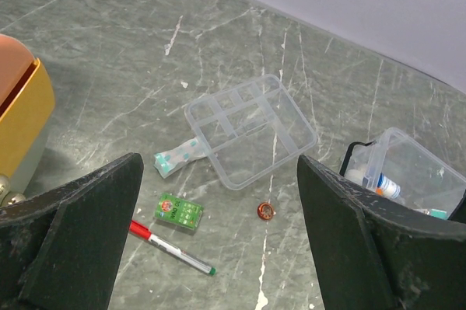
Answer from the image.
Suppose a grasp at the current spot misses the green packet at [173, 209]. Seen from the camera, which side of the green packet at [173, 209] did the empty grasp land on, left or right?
right

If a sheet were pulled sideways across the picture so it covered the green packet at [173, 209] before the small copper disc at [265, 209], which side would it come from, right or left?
left

